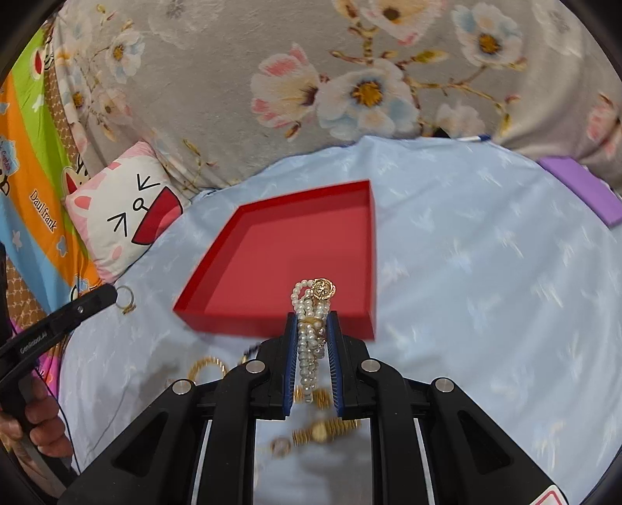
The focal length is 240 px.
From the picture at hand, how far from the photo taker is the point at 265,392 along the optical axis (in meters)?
0.07

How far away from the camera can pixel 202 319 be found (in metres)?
0.25

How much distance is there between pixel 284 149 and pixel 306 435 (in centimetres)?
59.3

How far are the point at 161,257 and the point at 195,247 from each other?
0.12 metres

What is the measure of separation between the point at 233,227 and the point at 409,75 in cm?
46.8

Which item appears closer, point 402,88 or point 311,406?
point 311,406

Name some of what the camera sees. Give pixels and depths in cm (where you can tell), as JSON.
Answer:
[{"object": "pearl bracelet", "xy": [311, 342]}, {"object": "gold watch", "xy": [325, 429], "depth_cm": 16.5}, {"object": "gold bangle", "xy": [206, 367]}, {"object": "ring", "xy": [281, 446]}]

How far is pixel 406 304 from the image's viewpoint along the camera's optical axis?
236mm

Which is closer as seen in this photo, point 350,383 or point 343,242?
point 350,383

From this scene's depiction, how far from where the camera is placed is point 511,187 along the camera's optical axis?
306mm

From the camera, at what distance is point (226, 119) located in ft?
1.61

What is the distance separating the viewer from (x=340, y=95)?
425 mm

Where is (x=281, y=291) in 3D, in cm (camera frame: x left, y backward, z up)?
(4.0, -30.5, -3.8)

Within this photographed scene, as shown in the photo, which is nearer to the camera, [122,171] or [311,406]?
[311,406]

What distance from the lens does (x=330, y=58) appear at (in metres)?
0.35

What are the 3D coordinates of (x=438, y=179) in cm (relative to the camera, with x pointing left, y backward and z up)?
(-21.6, -35.7, 14.2)

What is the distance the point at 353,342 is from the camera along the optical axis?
3.75 inches

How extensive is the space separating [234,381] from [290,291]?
232mm
